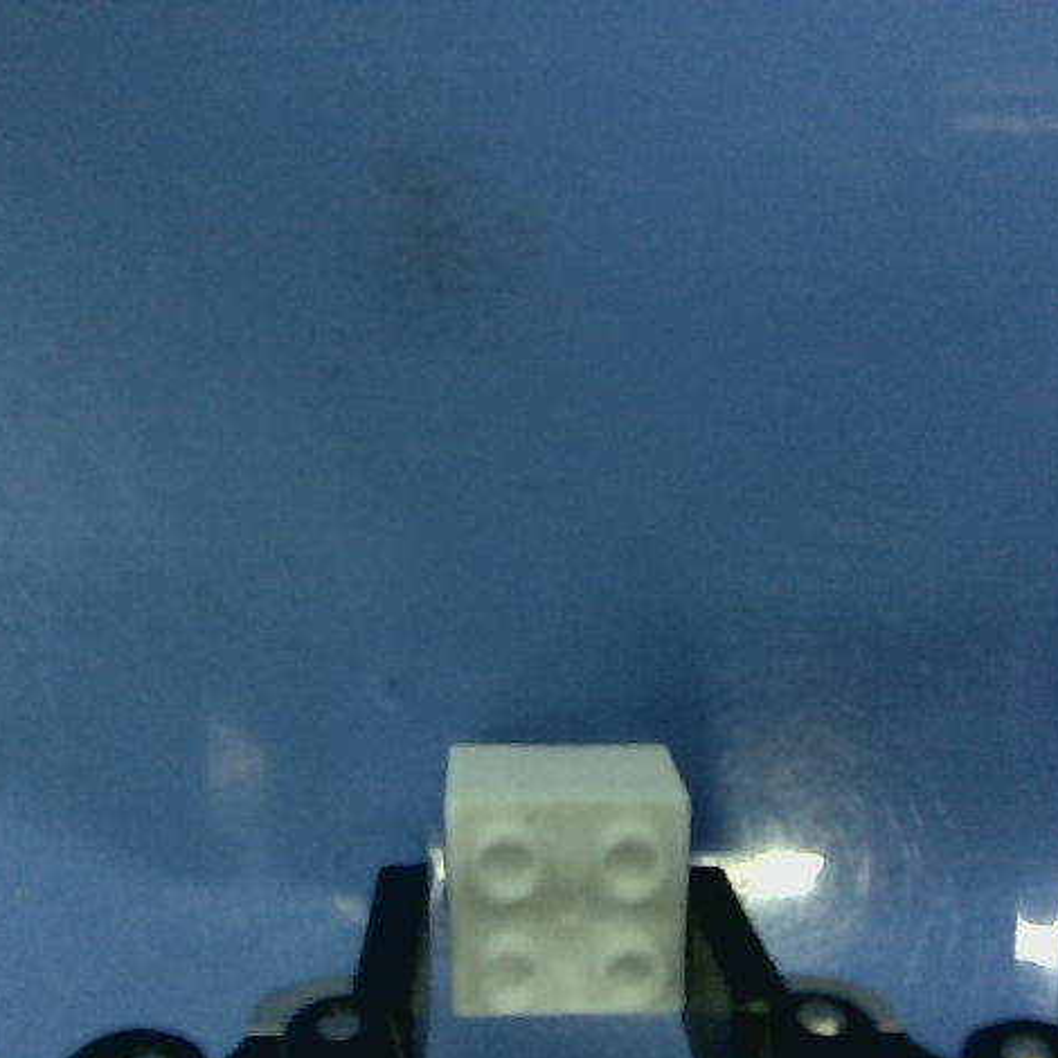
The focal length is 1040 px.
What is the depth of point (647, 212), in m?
0.155
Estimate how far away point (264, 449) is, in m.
0.156
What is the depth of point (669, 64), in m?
0.153
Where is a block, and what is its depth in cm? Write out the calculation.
Position in the image: (568, 838)
Opposite edges: (567, 746), (567, 1011)
Size in the image = 1011 - 746 = 265 px
True size ≈ 3.6 cm
Depth = focal length × true size / size in the image = 1040 × 3.6 / 265 = 14.1 cm
